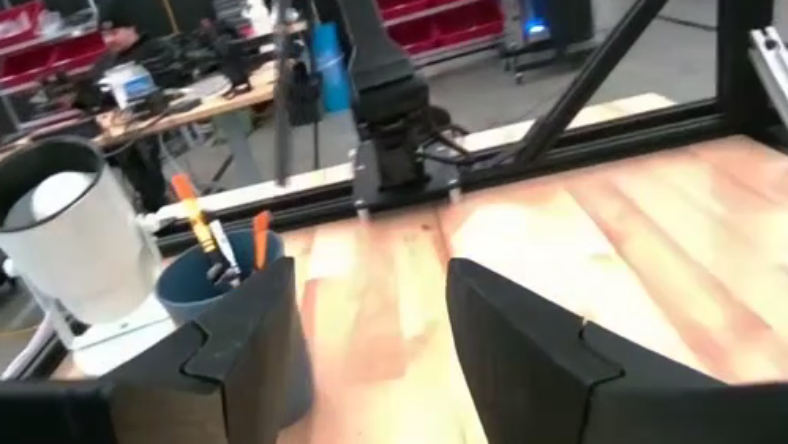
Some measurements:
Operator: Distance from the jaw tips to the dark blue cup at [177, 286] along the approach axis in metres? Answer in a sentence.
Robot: It's 0.200 metres.
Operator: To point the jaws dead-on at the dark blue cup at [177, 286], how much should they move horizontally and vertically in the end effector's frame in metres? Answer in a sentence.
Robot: Translate 0.110 metres left and 0.117 metres down.
